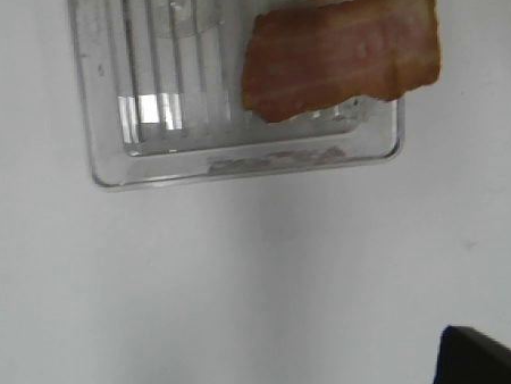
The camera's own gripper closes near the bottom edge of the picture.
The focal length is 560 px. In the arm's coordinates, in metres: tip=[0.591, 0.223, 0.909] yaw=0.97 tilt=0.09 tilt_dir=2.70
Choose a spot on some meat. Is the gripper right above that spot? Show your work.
Meat: at (373, 46)
Going straight down, the gripper lands at: (212, 188)
Gap right in the image ≈ 0.071 m
Gap up in the image ≈ 0.072 m
Image right, in the arm's axes = (cos(yaw), sin(yaw)) = (cos(0.97), sin(0.97)) = (0.565, 0.825)
Image up, in the arm's axes = (-sin(yaw), cos(yaw)) = (-0.825, 0.565)
Move = gap right × image right + gap up × image up = 0.071 × (0.565, 0.825) + 0.072 × (-0.825, 0.565) = (-0.019, 0.099) m
Goal = tip + move = (0.591, 0.223) + (-0.019, 0.099) = (0.572, 0.322) m
Distance to move = √((-0.019)² + 0.099²) = 0.101 m
Lined up (within 0.02 m)? 0.101 ≥ 0.02, so no
